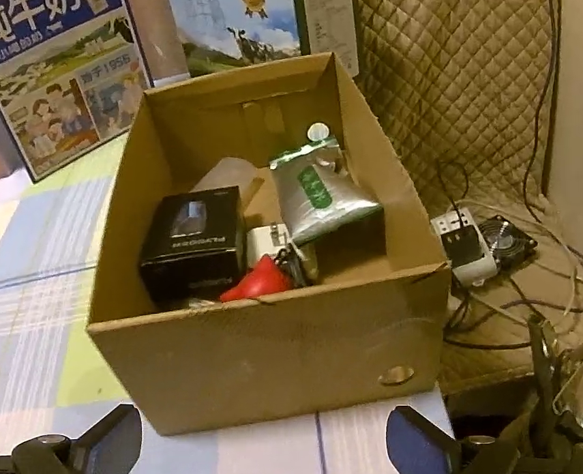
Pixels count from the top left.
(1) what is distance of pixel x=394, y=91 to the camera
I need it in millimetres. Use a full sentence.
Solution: Seen from the camera, pixel x=394, y=91 lies at a depth of 826 millimetres.
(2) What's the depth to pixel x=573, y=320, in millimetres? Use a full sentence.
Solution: The estimated depth of pixel x=573, y=320 from the camera is 744 millimetres.
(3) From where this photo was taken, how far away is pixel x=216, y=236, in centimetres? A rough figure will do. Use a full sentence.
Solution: The range from the camera to pixel x=216, y=236 is 42 centimetres.
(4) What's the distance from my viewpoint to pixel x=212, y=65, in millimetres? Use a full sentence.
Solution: Pixel x=212, y=65 has a depth from the camera of 768 millimetres.
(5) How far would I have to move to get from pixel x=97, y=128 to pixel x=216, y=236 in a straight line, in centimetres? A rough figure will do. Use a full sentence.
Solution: The actual distance between pixel x=97, y=128 and pixel x=216, y=236 is close to 38 centimetres.
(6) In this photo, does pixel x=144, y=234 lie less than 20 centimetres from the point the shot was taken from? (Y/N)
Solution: N
